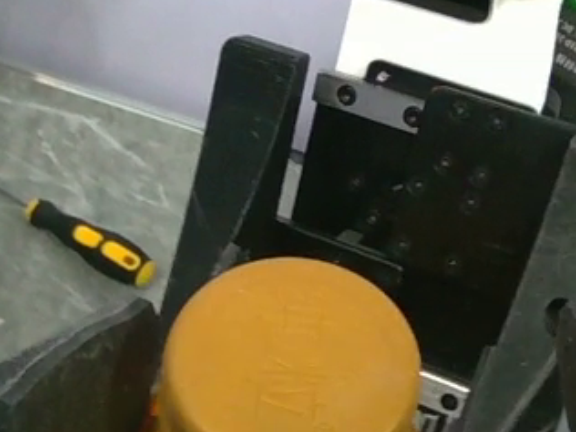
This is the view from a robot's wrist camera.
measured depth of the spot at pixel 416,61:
21.4 cm
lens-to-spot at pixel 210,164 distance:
20.6 cm
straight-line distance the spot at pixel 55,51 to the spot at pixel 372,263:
63.2 cm
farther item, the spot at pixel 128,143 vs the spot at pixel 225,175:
the spot at pixel 128,143
